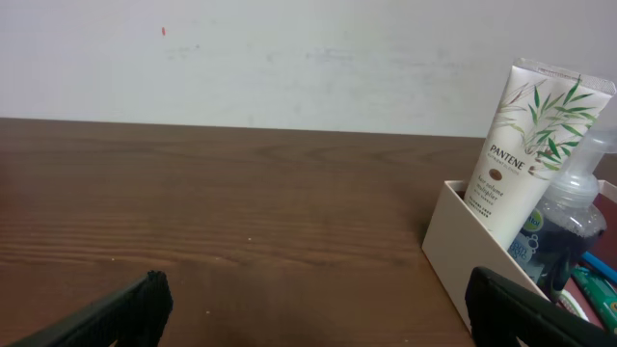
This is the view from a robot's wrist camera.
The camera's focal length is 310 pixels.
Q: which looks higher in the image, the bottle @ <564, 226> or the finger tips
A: The bottle @ <564, 226>.
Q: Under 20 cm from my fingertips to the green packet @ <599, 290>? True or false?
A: False.
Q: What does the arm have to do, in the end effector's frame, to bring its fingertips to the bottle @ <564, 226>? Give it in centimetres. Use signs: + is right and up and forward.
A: +21.1, -8.1, +14.3
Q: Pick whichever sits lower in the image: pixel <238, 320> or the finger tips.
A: Pixel <238, 320>.
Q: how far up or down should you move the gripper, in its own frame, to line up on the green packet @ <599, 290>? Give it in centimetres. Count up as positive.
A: -16.4
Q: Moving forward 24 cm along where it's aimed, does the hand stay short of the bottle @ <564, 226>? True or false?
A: False.
